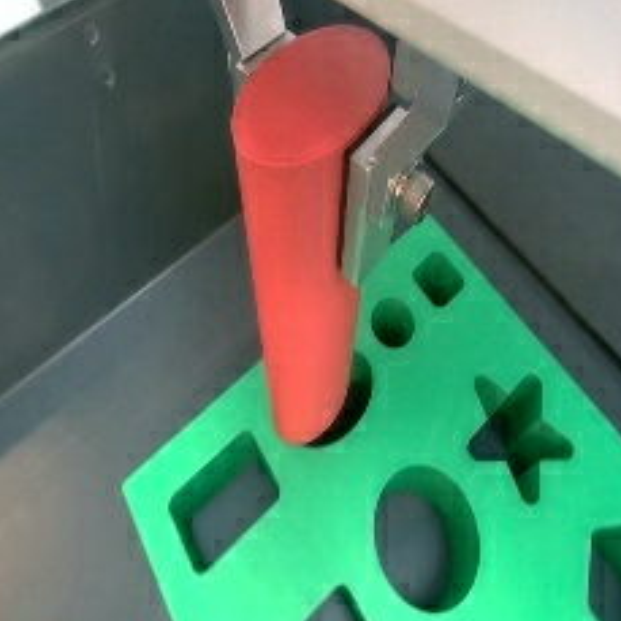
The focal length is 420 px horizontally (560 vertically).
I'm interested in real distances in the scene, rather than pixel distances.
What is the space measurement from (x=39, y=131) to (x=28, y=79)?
2.2cm

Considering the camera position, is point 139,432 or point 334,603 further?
point 139,432

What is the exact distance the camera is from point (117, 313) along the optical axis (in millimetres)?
320

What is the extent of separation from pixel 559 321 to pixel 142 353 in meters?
0.310

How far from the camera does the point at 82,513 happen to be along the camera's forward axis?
0.876 feet

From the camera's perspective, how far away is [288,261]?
0.412ft

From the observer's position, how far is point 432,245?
285 millimetres

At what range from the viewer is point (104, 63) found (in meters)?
0.246

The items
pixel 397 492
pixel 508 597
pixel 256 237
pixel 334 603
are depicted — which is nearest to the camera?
pixel 256 237

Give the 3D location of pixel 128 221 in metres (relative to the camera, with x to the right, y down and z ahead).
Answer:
(-0.131, -0.048, 0.297)

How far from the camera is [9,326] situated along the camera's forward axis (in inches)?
10.88

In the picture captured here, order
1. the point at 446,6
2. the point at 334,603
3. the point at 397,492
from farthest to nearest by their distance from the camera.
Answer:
the point at 397,492 → the point at 334,603 → the point at 446,6

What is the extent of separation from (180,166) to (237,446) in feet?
0.521

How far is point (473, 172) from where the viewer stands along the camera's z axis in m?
0.351

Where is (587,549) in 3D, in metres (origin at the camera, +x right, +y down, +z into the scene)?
(0.138, 0.089, 0.217)

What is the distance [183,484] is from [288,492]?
57 mm

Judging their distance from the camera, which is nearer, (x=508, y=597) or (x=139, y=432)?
(x=508, y=597)

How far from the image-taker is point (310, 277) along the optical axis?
5.15 inches

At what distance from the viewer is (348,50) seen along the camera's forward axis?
0.120 meters

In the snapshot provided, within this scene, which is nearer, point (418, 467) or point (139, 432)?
point (418, 467)

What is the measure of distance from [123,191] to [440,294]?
0.228 m

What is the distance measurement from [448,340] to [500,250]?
0.392 feet

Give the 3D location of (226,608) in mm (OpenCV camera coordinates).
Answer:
(-41, 109, 205)
